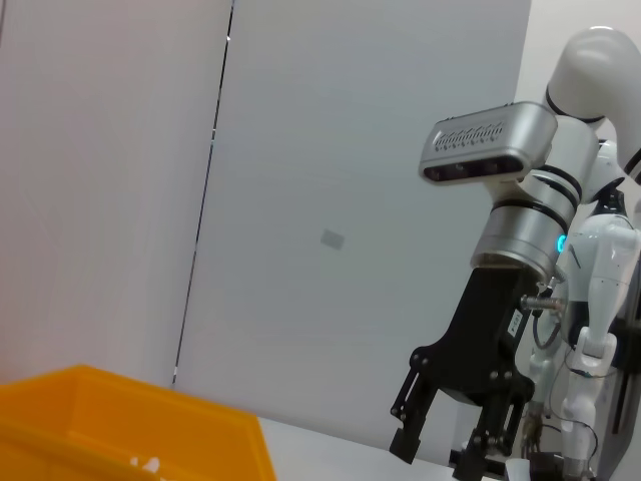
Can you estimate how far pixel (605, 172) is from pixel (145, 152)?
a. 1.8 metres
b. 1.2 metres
a
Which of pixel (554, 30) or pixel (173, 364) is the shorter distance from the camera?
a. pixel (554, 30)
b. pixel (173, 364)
b
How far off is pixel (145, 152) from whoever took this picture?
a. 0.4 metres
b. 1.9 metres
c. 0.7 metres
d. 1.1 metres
c
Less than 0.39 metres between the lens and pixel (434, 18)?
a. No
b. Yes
a
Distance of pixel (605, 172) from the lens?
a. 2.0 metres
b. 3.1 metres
a
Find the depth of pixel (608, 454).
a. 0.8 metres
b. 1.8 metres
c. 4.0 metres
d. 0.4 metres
b
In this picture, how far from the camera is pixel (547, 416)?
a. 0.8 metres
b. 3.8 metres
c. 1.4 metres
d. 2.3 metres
d
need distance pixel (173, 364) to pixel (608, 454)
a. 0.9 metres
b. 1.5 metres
b
